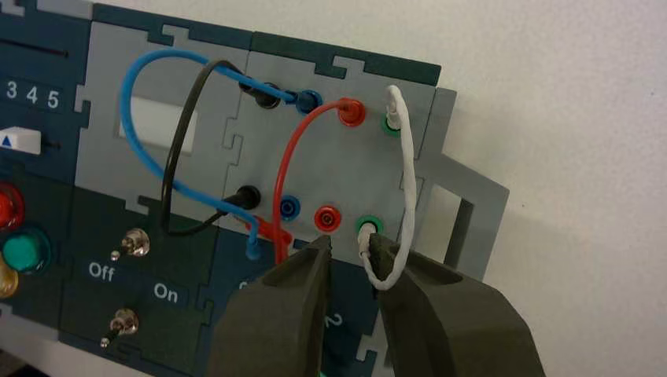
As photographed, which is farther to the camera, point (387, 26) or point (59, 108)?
point (387, 26)

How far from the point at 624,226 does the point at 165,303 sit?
31.0 cm

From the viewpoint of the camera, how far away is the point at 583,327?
24.2 centimetres

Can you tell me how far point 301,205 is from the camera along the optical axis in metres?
0.18

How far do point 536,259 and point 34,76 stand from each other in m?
0.35

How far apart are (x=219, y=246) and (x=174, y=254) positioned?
0.098 feet

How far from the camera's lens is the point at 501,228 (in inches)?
9.62

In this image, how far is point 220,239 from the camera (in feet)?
0.63

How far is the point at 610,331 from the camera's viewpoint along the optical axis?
0.24 meters

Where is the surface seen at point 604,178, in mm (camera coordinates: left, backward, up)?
(-192, -230, 8)

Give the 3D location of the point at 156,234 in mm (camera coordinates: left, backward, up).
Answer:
(103, -199, -26)

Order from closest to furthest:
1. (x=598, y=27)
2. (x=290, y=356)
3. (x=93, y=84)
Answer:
(x=290, y=356) < (x=93, y=84) < (x=598, y=27)

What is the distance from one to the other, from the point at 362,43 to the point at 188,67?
128 millimetres

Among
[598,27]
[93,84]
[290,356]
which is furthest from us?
[598,27]

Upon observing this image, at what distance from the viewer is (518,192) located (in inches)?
9.45

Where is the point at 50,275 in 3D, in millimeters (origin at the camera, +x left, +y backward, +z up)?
(181, -216, -56)

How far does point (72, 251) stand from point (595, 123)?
14.06 inches

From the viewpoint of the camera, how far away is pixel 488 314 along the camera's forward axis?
7.2 cm

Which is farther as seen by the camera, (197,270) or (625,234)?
(625,234)

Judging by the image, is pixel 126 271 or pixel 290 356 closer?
pixel 290 356

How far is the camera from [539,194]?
0.780ft

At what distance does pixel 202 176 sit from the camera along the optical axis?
0.19 meters
